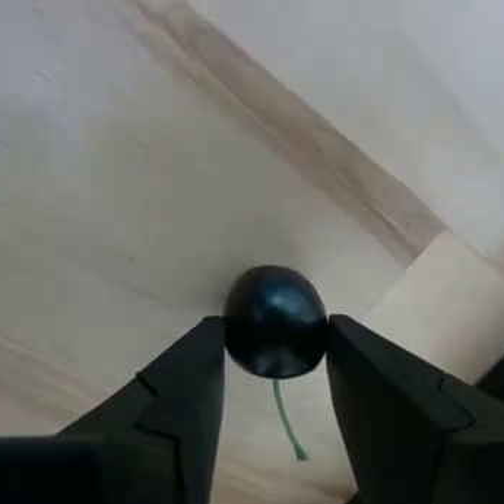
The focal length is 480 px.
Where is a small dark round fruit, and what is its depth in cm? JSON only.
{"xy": [273, 311], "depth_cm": 10.3}
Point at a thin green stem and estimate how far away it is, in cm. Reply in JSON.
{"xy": [298, 457], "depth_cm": 14.8}
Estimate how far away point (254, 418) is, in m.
0.139
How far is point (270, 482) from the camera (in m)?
0.151
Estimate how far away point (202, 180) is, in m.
0.107
